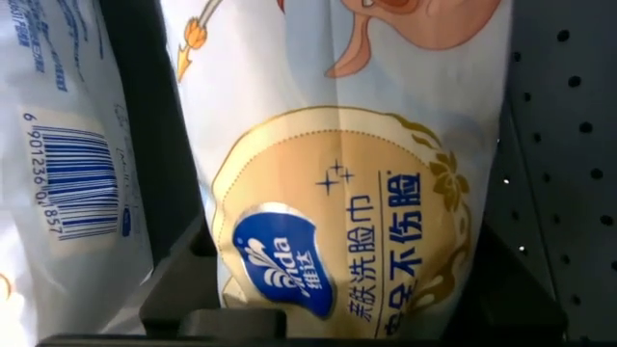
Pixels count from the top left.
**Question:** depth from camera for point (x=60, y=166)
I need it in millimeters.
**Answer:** 81

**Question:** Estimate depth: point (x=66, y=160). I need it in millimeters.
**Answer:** 83

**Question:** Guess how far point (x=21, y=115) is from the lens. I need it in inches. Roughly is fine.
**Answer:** 3

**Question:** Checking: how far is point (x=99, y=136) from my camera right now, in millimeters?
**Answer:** 93

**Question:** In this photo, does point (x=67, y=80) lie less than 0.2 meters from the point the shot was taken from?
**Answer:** Yes

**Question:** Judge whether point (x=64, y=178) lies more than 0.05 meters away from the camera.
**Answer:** Yes

